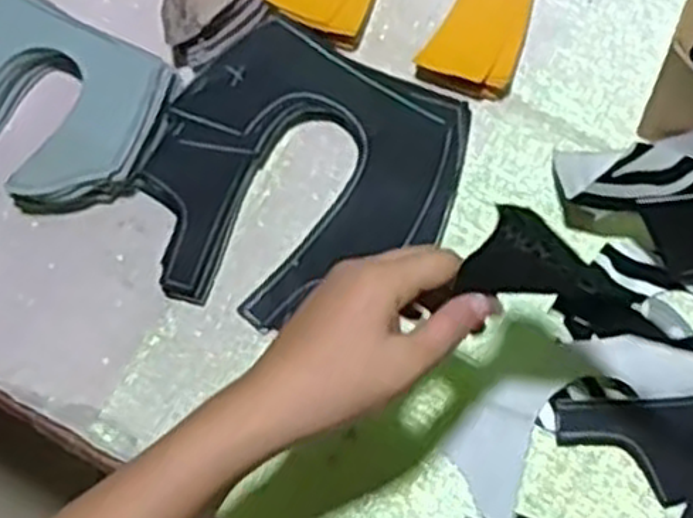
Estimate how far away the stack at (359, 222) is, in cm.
60.7
